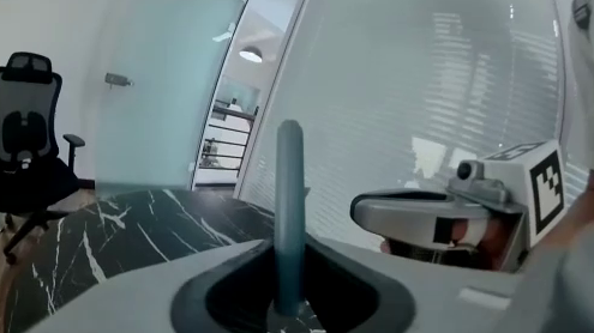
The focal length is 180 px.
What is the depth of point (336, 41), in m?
0.688
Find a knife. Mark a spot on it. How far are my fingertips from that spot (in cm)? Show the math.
Where the fingertips would meet: pixel (301, 236), depth ≈ 11.0 cm
Knife: pixel (287, 199), depth ≈ 10.1 cm
Forward = object depth - fingertip depth = 10.1 - 11.0 = -0.9 cm
Right of the fingertips ≈ -0.9 cm
Down from the fingertips ≈ -2.7 cm
Straight-line distance = sqrt(forward^2 + right^2 + down^2) = sqrt((-0.9)^2 + (-0.9)^2 + (-2.7)^2) = 3.0 cm
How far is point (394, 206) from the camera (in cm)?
12.4
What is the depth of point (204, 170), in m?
2.110
